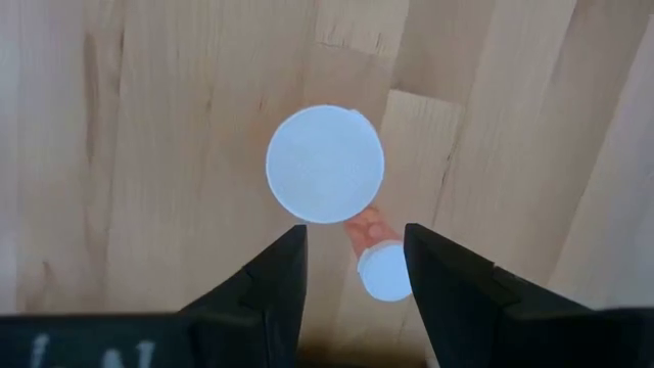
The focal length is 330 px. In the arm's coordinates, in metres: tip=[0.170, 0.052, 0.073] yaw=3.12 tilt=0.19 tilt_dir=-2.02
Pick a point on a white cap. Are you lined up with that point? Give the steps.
White cap: at (325, 153)
Where the gripper would land: (351, 221)
Offset right in the picture ~ -0.011 m
Offset up in the picture ~ 0.026 m
Picture right, in the arm's axes = (cos(yaw), sin(yaw)) = (cos(3.12), sin(3.12)) = (-1.000, 0.022)
Picture up, in the arm's axes = (-sin(yaw), cos(yaw)) = (-0.022, -1.000)
Move = offset right * picture right + offset up * picture up = -0.011 * (-1.000, 0.022) + 0.026 * (-0.022, -1.000) = (0.010, -0.026) m
New position = tip + move = (0.170, 0.052) + (0.010, -0.026) = (0.180, 0.026) m
Distance to move = sqrt(0.010**2 + (-0.026)**2) = 0.028 m
Lined up (within 0.02 m)? 0.028 >= 0.02, so no
